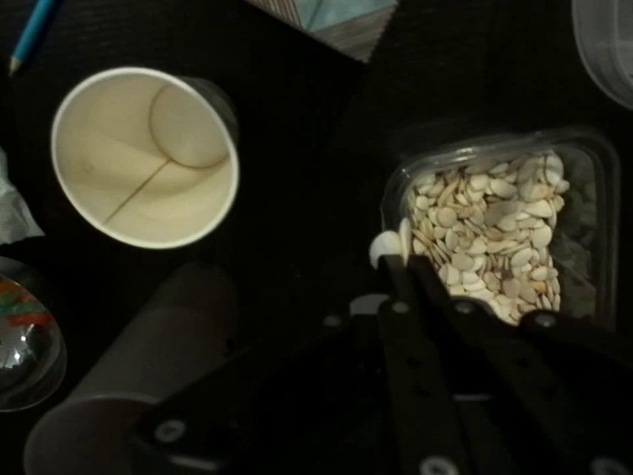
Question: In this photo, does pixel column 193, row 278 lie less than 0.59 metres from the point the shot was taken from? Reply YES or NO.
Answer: YES

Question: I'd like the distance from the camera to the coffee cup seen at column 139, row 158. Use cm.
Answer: around 30.4 centimetres

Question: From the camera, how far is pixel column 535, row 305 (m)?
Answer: around 0.353 metres

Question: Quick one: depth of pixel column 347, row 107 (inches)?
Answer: around 13.0 inches

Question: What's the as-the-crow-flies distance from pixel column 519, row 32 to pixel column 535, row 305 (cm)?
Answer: around 18.8 centimetres

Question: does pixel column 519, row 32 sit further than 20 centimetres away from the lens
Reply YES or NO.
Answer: YES

